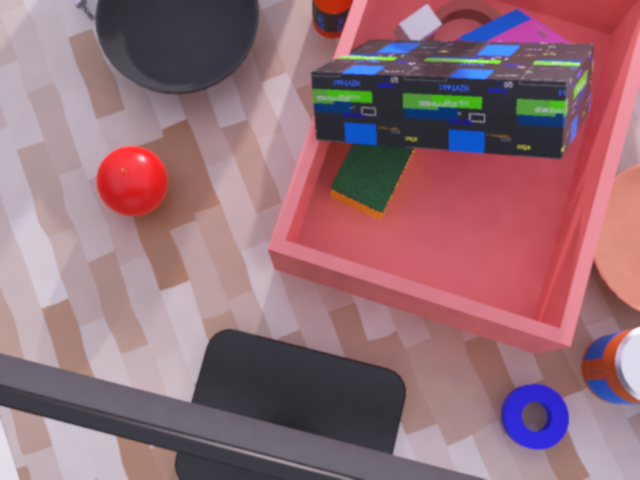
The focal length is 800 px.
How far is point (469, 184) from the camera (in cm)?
90.3
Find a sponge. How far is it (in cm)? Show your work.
Location: (370, 177)
Opposite edges: (344, 159), (397, 184)
Span in the image = sqrt((397 - 344)**2 + (184 - 159)**2) = 59 px
True span ~ 6.4 cm
Depth = focal length * true span / span in the image = 800 * 6.4 / 59 = 86.8 cm
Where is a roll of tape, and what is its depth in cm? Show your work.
Location: (551, 407)
Opposite edges: (501, 417), (568, 417)
Span in the image = 568 - 501 = 67 px
True span ~ 7.0 cm
Depth = focal length * true span / span in the image = 800 * 7.0 / 67 = 83.6 cm
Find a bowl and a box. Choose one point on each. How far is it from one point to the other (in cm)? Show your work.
Bowl: pixel (176, 40), depth ~ 93.5 cm
Box: pixel (456, 96), depth ~ 70.0 cm
Difference across the image ~ 30.7 cm
Depth difference = 93.5 - 70.0 = 23.5 cm
Total distance = sqrt(difference across the image**2 + depth difference**2) = sqrt(30.7**2 + 23.5**2) = 38.7 cm
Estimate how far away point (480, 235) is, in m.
0.891
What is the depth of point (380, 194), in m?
0.859
